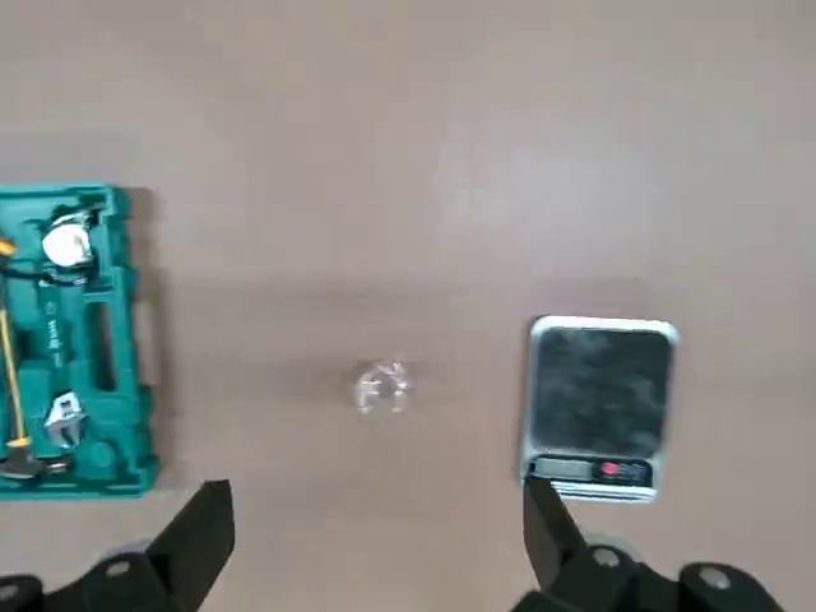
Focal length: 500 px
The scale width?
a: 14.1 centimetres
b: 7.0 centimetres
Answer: a
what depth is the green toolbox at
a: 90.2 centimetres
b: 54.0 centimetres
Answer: b
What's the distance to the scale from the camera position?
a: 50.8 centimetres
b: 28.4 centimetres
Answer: a
